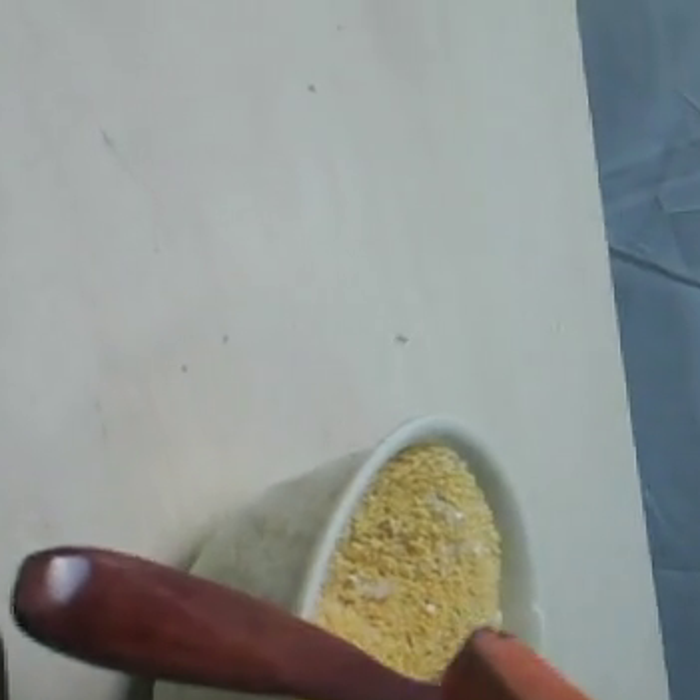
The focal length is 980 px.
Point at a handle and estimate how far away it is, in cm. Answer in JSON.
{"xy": [126, 613], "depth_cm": 12.3}
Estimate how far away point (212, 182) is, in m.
0.23
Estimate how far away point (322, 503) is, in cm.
17.7
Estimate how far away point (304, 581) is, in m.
0.16
